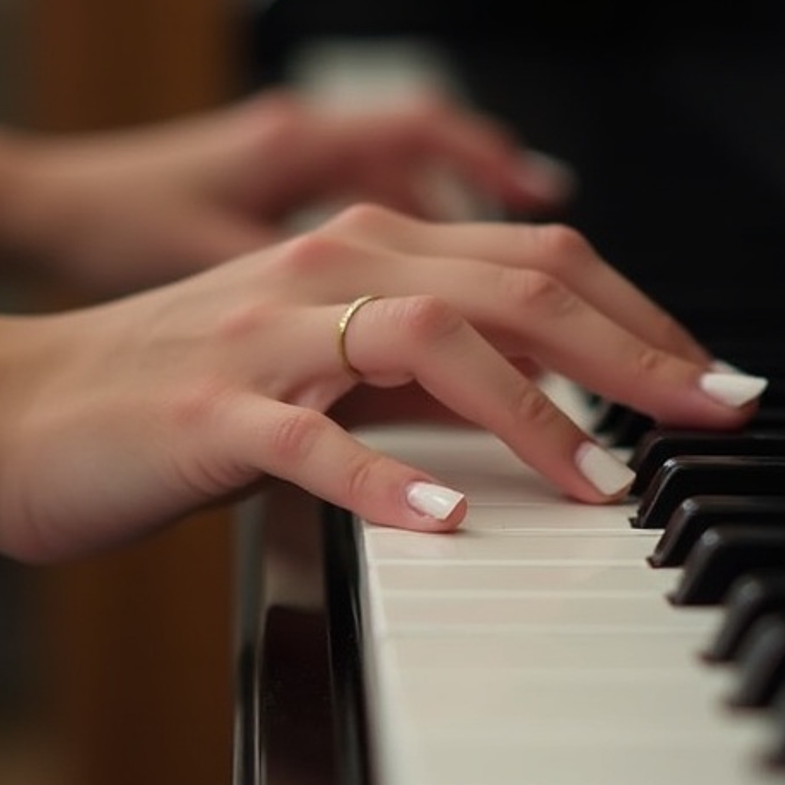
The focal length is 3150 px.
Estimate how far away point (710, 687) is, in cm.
47.9
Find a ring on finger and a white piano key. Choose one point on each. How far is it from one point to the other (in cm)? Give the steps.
Ring on finger: at (344, 332), depth ≈ 57.9 cm
White piano key: at (529, 610), depth ≈ 51.4 cm
Gap in the image plane ≈ 5.5 cm
Depth gap = 57.9 - 51.4 = 6.5 cm
Total distance = √(gap in the image plane² + depth gap²) = √(5.5² + 6.5²) = 8.5 cm
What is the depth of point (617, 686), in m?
0.481
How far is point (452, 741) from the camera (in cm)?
46.0
